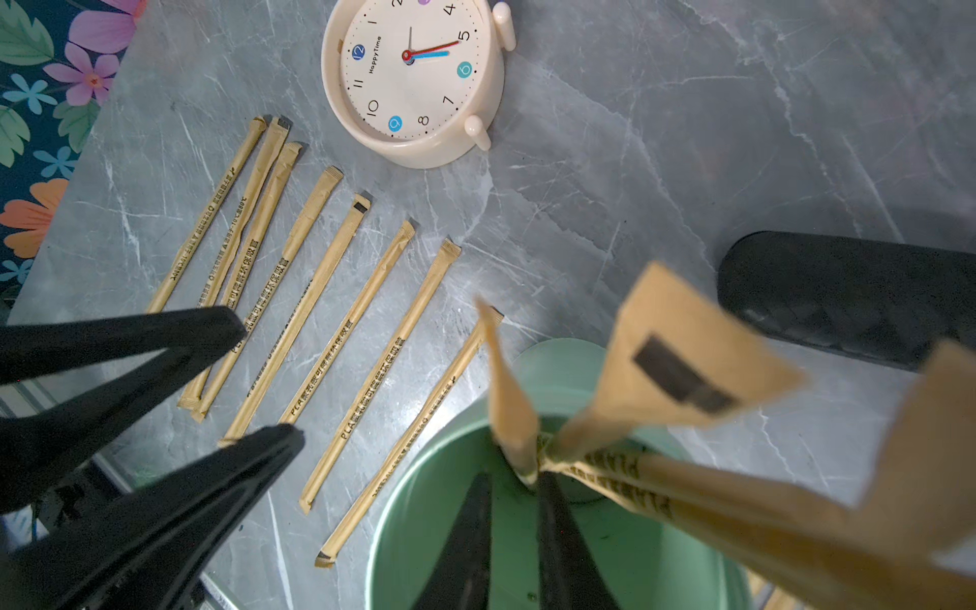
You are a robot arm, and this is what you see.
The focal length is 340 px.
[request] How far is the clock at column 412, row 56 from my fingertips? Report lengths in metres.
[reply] 0.251
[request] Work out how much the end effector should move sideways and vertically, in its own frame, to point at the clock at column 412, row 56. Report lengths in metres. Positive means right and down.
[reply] -0.064, -0.120
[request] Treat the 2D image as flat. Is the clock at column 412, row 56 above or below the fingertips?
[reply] above
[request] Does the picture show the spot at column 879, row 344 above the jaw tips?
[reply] yes
